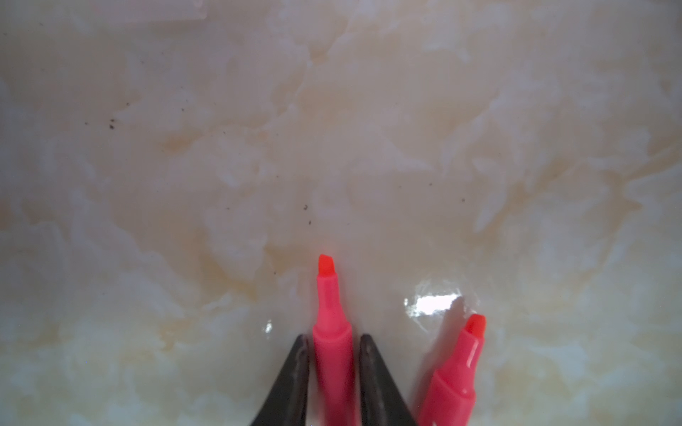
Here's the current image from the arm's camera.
In this image, the depth of point (492, 206) is roughly 9 centimetres.
Along the camera's viewing axis, point (57, 124) is 9 centimetres out.
The actual distance between point (396, 283) and point (492, 206) is close to 4 centimetres.
The estimated depth of point (178, 121) from the camera is 9 centimetres.
From the viewpoint of this photo, point (440, 342) is 9 centimetres away.
Between point (57, 124) and point (484, 216), the distance is 17 centimetres.
The distance from the camera to point (396, 283) is 9 centimetres.
